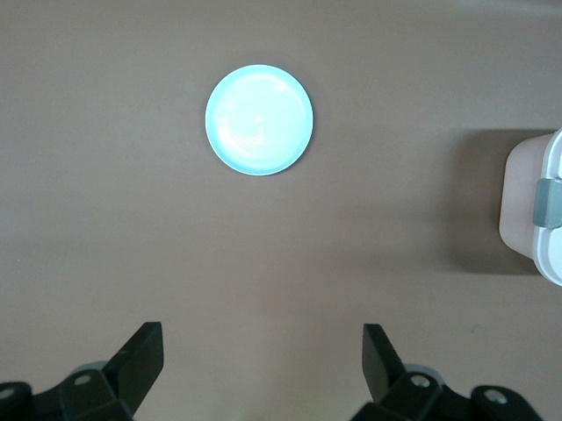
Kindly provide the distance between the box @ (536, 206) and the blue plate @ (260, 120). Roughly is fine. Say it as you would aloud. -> forty-four centimetres
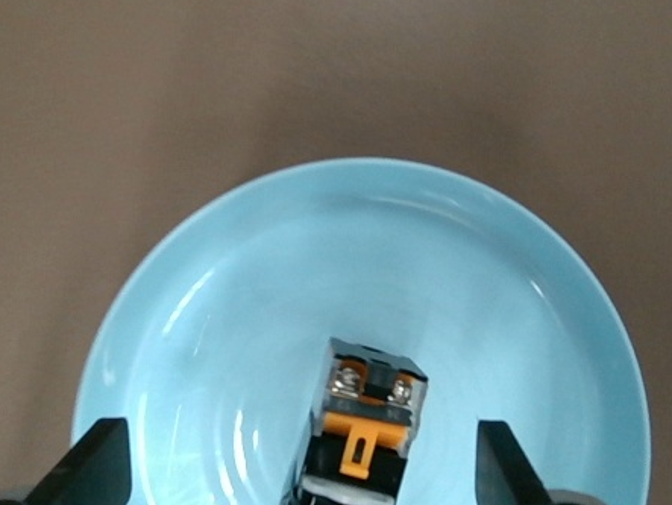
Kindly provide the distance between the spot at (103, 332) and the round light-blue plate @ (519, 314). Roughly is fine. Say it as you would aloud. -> fourteen centimetres
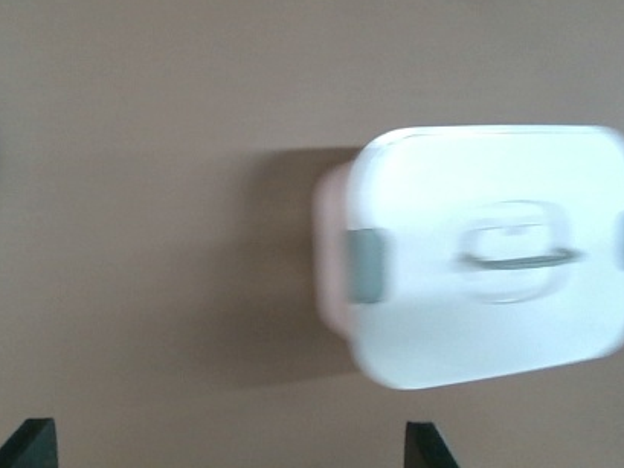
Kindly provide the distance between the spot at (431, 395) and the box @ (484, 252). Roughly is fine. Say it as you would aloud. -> twenty-five centimetres
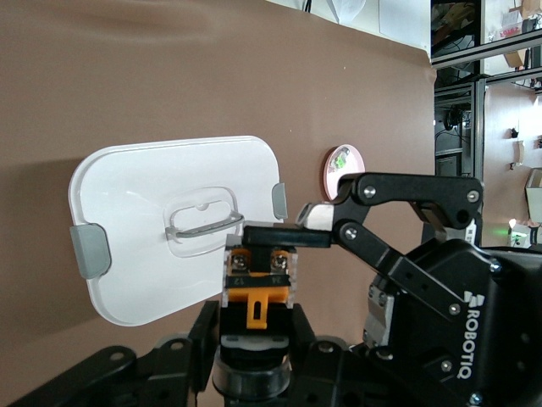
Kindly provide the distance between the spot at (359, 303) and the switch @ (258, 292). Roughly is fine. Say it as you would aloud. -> one hundred one centimetres
